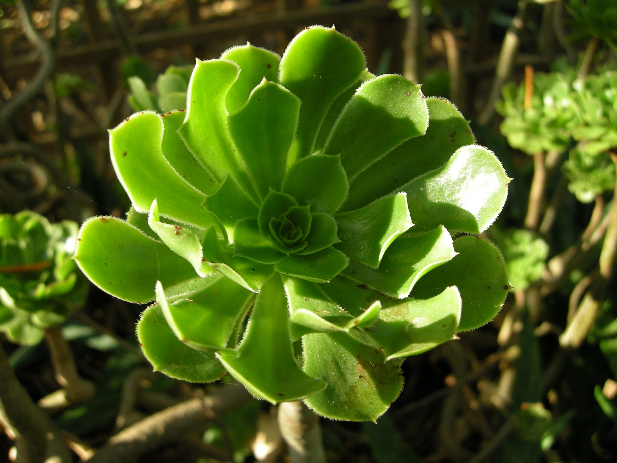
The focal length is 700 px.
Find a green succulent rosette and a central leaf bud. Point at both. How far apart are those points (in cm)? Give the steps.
Green succulent rosette: pixel (300, 226), depth ≈ 27.1 cm
Central leaf bud: pixel (290, 229), depth ≈ 26.9 cm
Difference in the image plane ≈ 0.4 cm
Depth difference = 27.1 - 26.9 = 0.2 cm
Total distance = √(difference in the image plane² + depth difference²) = √(0.4² + 0.2²) = 0.4 cm
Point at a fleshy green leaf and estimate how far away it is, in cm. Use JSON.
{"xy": [212, 121], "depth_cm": 26.3}
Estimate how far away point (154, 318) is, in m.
0.247
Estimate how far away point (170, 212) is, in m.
0.262
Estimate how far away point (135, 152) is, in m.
0.248
